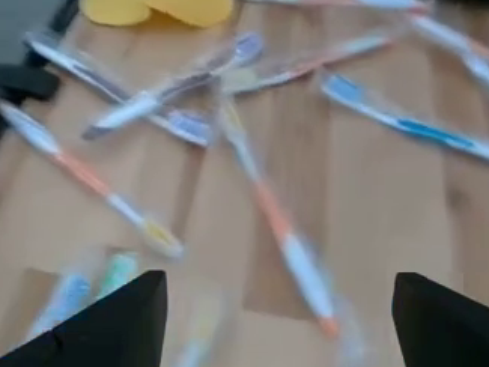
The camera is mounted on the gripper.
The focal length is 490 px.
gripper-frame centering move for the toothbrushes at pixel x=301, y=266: 31 mm right, 84 mm down.
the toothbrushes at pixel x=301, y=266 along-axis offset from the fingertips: 173 mm.
